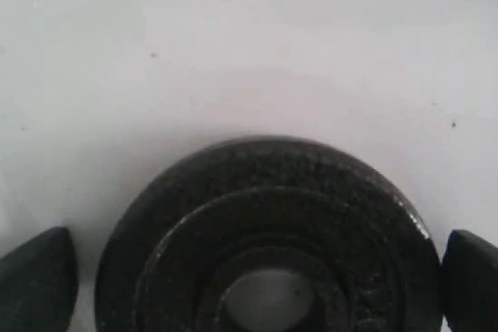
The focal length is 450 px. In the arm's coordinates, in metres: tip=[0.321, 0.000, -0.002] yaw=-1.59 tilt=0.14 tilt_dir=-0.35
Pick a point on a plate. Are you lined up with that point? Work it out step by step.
Plate: pixel (270, 279)
Where the gripper would land: (257, 260)
Error right in the image ~ 0.003 m
Error up in the image ~ -0.007 m
Image right, in the arm's axes = (cos(yaw), sin(yaw)) = (cos(-1.59), sin(-1.59)) = (-0.019, -1.000)
Image up, in the arm's axes = (-sin(yaw), cos(yaw)) = (1.000, -0.019)
Move = error right * image right + error up * image up = 0.003 * (-0.019, -1.000) + (-0.007) * (1.000, -0.019) = (-0.007, -0.003) m
New position = tip + move = (0.321, 0.000) + (-0.007, -0.003) = (0.314, -0.003) m
Length of the move = sqrt((-0.007)**2 + (-0.003)**2) = 0.008 m
Lined up (within 0.02 m)? 0.008 < 0.02, so yes
